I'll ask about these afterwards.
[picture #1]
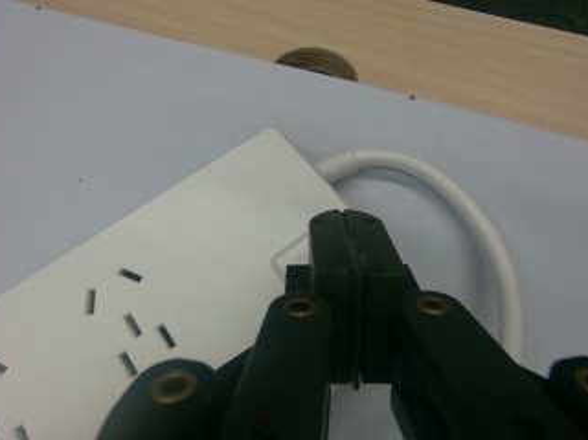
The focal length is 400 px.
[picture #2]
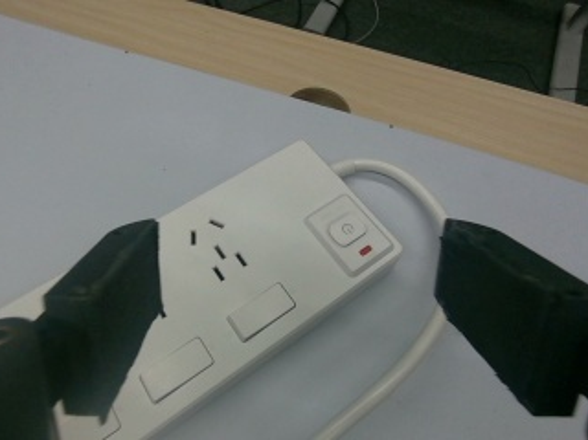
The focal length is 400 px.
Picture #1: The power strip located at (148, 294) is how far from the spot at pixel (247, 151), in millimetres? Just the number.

59

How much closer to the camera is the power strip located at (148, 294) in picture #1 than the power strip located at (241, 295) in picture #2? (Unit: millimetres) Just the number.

60

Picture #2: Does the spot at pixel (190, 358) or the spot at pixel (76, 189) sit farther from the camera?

spot at pixel (76, 189)

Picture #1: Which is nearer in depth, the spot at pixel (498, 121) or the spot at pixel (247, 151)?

spot at pixel (247, 151)

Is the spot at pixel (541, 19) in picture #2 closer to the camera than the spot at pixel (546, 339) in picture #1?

no

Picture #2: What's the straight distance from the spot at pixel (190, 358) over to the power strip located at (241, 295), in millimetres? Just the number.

35

